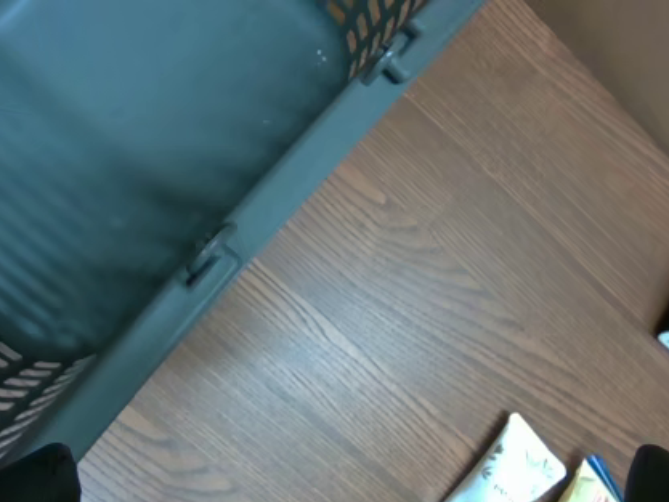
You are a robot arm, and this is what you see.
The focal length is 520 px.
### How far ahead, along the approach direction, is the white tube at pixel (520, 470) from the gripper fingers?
285 millimeters

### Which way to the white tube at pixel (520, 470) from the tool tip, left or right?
right

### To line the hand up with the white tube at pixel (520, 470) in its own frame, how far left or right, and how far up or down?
right by 164 millimeters / down by 287 millimeters

